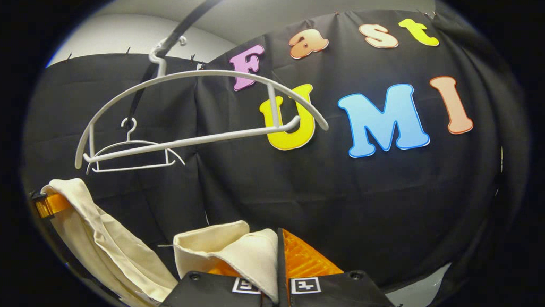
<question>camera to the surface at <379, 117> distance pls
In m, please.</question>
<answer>About 0.552 m</answer>
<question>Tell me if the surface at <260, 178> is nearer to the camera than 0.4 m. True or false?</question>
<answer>False</answer>
